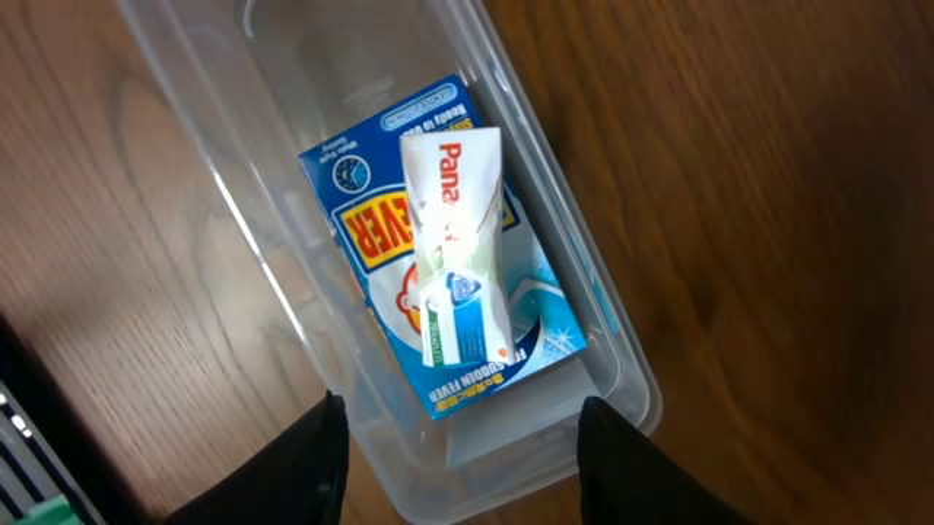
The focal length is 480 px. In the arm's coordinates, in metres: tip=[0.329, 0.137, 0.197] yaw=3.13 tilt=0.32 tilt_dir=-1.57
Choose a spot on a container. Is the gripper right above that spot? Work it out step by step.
Container: at (280, 70)
Spot straight below the gripper: (465, 298)
Error right in the image ~ -0.115 m
Error up in the image ~ 0.129 m
Image right, in the arm's axes = (cos(yaw), sin(yaw)) = (cos(3.13), sin(3.13)) = (-1.000, 0.012)
Image up, in the arm's axes = (-sin(yaw), cos(yaw)) = (-0.012, -1.000)
Move = error right * image right + error up * image up = -0.115 * (-1.000, 0.012) + 0.129 * (-0.012, -1.000) = (0.113, -0.130) m
Target = tip + move = (0.329, 0.137) + (0.113, -0.130) = (0.442, 0.007) m
Distance to move = sqrt(0.113**2 + (-0.130)**2) = 0.172 m
Lined up (within 0.02 m)? 0.172 >= 0.02, so no
